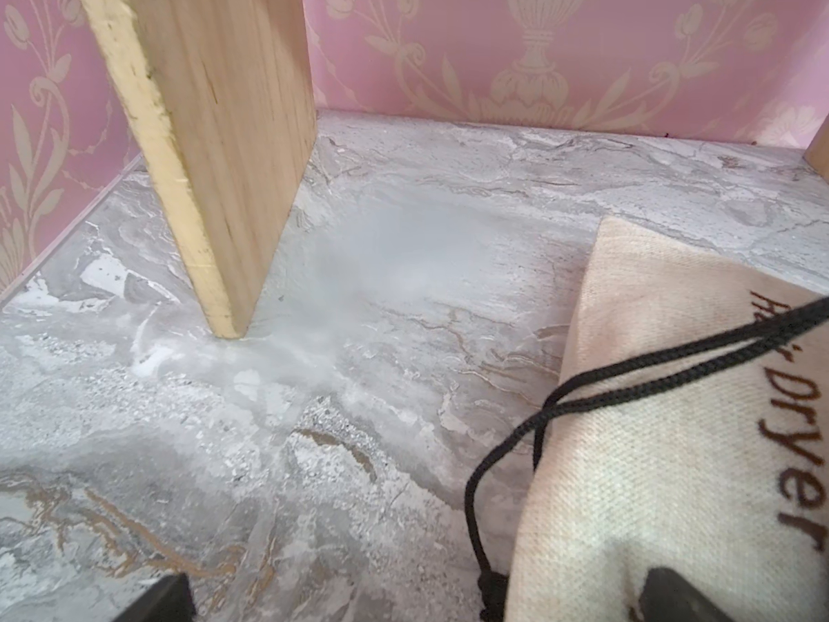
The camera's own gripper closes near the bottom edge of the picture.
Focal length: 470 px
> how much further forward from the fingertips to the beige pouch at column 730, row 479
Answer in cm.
The beige pouch at column 730, row 479: 2.0 centimeters.
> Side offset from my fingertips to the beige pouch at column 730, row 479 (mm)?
73 millimeters right.
